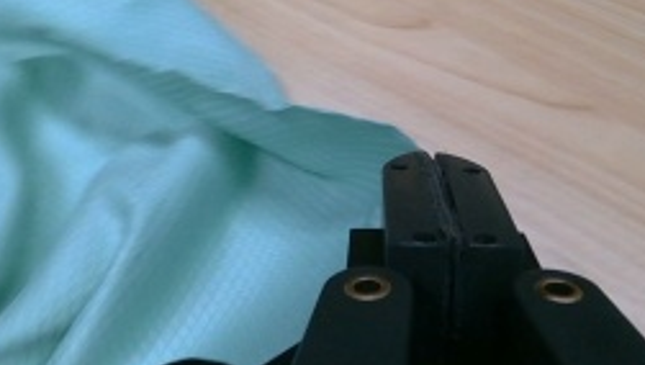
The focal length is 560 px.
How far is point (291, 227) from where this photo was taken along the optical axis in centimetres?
16.0

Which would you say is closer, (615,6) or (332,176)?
(332,176)

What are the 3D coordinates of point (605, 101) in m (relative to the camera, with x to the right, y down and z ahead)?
(0.097, -0.028, 0.181)

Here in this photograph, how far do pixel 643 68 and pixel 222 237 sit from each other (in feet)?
0.51

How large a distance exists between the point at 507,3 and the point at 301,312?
139mm

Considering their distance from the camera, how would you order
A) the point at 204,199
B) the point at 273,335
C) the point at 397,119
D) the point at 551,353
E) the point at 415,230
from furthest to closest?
the point at 397,119
the point at 204,199
the point at 273,335
the point at 415,230
the point at 551,353

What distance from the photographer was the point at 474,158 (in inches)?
6.85

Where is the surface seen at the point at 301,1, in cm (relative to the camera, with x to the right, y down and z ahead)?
(-0.7, -6.7, 20.9)

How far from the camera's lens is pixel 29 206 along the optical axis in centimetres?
16.9

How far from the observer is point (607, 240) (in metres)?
0.16

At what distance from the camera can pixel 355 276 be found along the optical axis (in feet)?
0.24

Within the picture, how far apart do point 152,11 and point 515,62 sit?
0.423 ft

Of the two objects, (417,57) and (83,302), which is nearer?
(83,302)

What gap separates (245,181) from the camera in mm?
167

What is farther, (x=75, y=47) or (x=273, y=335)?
(x=75, y=47)

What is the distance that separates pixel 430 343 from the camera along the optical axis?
0.265 feet

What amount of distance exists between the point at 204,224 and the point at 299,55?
0.243 ft

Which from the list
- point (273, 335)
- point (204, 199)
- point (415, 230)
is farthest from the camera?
point (204, 199)

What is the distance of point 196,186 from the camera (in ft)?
0.52

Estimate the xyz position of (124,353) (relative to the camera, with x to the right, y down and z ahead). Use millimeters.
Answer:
(-43, 37, 127)

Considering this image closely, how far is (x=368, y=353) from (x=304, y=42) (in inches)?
6.15

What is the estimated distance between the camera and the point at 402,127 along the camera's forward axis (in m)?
0.18

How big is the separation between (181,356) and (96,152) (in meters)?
0.08
